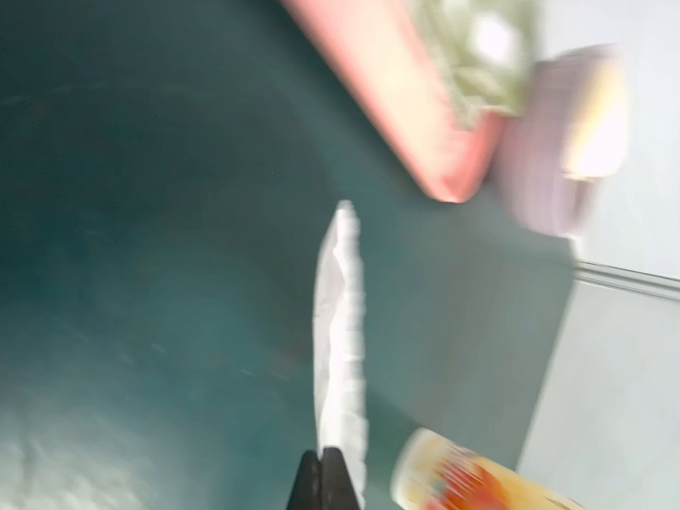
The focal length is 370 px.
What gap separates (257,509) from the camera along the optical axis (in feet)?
0.554

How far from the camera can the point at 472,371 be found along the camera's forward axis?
36.1cm

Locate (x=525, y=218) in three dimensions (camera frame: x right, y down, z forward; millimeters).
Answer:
(121, -22, 250)

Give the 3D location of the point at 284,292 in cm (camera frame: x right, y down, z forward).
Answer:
(-2.4, 1.5, 15.4)

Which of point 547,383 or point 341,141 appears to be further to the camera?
point 547,383

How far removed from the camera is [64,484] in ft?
0.335

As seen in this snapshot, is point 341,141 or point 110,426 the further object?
point 341,141

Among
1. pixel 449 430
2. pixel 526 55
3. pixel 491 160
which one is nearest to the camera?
pixel 526 55

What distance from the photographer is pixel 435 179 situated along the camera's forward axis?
20.9cm

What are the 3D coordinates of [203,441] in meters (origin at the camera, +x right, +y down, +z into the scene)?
(-0.053, 0.067, 0.137)

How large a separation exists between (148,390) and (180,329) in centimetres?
2.1

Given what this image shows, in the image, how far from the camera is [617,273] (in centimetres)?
73.4

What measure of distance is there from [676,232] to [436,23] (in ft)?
1.885

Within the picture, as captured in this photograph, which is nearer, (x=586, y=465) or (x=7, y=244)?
(x=7, y=244)

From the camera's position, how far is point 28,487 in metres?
0.096

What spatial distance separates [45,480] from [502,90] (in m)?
0.255

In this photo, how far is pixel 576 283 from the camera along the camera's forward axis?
70.1 cm

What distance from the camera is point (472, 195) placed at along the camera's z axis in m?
0.276

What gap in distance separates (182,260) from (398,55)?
125 mm

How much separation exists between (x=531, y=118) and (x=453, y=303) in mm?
132

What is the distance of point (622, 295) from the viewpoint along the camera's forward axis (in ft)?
2.404

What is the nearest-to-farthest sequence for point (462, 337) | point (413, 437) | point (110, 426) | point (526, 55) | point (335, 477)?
point (335, 477), point (110, 426), point (526, 55), point (413, 437), point (462, 337)

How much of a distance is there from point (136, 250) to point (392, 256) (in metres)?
0.138
